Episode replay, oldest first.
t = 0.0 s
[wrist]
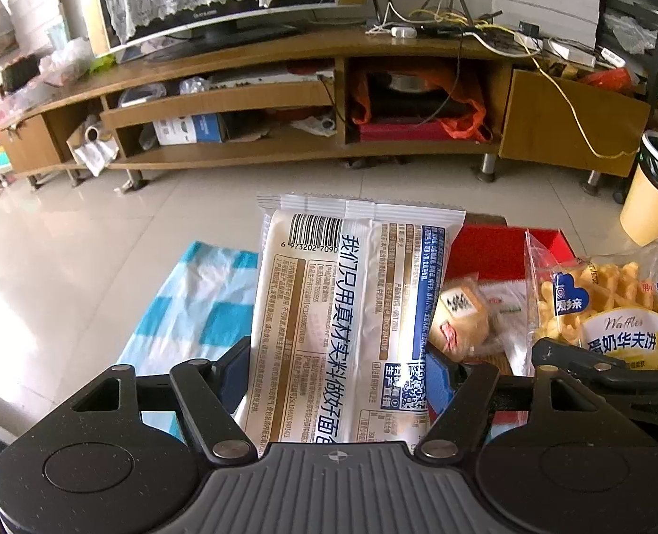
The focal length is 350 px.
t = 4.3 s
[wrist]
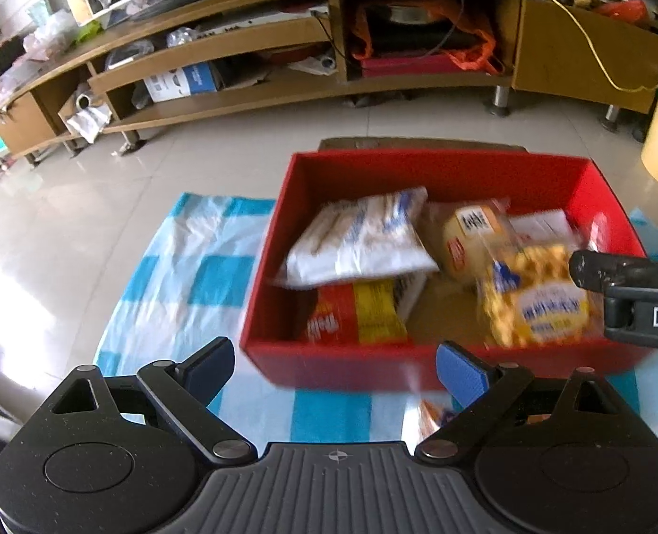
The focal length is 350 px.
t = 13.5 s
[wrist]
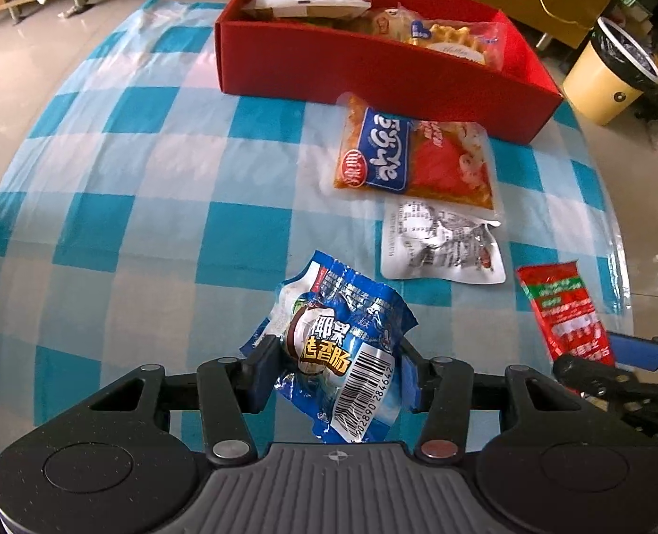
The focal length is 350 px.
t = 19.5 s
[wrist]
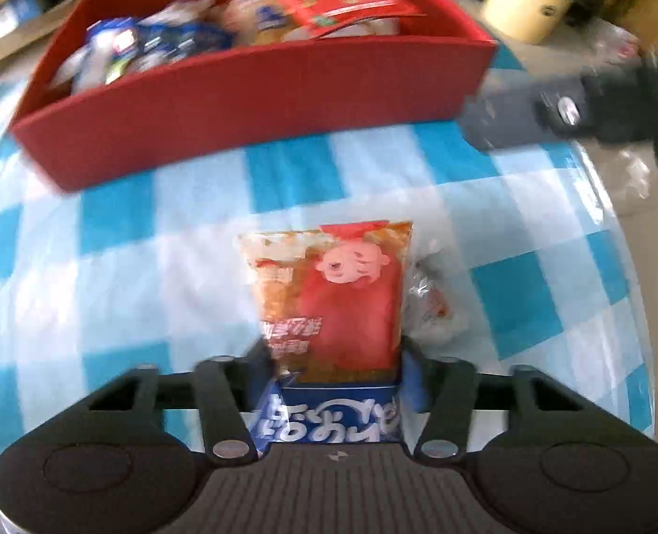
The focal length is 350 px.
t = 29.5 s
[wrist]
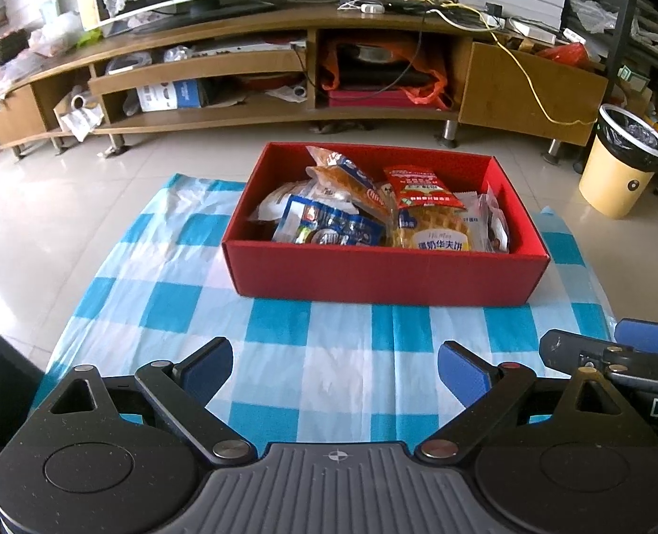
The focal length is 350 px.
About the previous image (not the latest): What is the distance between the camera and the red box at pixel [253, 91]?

6.3 inches

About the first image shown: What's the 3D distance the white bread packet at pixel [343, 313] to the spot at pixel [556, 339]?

3.7 inches

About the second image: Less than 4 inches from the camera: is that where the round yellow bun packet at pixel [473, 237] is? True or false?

false

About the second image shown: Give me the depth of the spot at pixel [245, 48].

25.8 inches

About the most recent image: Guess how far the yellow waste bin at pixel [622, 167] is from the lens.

26.9 inches

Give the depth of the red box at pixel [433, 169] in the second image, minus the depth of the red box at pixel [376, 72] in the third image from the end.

2.2 inches

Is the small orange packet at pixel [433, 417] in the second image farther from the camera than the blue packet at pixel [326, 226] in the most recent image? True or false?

false

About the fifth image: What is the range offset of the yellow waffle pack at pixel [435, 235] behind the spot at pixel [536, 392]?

9.2 inches

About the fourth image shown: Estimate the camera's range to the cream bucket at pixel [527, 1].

23.3 inches

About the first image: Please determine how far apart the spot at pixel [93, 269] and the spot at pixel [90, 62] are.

35.0 inches

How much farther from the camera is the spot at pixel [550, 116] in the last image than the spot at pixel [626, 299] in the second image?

26.9 inches

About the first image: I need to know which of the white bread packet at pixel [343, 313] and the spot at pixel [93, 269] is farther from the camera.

the spot at pixel [93, 269]

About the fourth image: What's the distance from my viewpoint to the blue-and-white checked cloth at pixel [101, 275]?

6.0 inches

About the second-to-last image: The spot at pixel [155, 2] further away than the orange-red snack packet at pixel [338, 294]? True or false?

true

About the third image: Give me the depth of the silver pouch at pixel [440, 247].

8.9 inches

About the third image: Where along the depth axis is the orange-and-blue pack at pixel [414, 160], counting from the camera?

8.9 inches

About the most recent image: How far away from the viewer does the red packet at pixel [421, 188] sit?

13.1 inches

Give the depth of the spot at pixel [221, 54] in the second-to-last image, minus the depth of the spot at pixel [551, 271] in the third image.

-2.2 inches

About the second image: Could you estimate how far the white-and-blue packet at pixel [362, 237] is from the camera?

9.1 inches

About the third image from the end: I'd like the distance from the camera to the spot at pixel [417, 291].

8.7 inches

